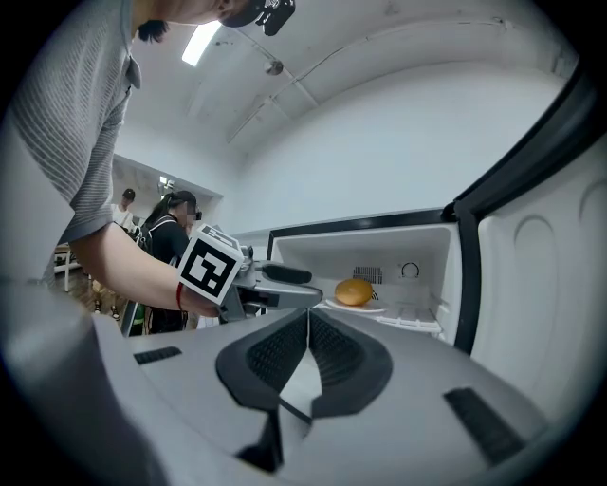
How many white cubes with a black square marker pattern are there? There is one white cube with a black marker pattern.
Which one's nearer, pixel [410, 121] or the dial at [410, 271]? dial at [410, 271]
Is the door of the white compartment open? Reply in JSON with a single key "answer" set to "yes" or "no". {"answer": "yes"}
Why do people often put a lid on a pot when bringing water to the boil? A lid keeps the heat in, so the water boils sooner.
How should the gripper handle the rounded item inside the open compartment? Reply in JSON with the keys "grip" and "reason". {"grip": "close gently around its sides and lift slowly", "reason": "it is rounded and could roll away or be bruised if squeezed hard"}
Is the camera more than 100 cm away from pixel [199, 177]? Yes
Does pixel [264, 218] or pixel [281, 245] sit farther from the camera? pixel [264, 218]
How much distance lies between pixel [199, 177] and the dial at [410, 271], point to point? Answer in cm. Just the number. 287.5
